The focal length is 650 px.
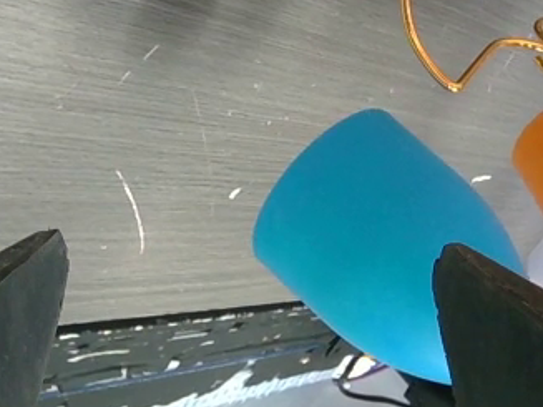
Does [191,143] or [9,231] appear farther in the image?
[191,143]

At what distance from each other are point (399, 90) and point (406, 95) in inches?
0.44

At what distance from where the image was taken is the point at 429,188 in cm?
23.7

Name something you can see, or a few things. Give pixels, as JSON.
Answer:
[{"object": "blue glass", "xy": [382, 243]}]

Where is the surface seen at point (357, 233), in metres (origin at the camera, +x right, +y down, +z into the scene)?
(0.030, 0.010, 0.228)

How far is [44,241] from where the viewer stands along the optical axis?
13.4cm

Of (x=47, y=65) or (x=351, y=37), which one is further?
(x=351, y=37)

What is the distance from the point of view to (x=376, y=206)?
229 millimetres

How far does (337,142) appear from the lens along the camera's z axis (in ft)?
0.79

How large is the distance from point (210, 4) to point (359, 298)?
0.568ft

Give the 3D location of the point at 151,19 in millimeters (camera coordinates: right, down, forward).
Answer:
(-58, -89, 308)

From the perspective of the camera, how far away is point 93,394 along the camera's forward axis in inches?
19.56

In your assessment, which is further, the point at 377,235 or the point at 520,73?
the point at 520,73

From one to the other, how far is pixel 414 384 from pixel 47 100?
19.95 inches

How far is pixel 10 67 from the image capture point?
0.932ft

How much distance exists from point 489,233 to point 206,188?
216 mm

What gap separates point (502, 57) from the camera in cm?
51.4

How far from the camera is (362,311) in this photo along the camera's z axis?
23.2cm
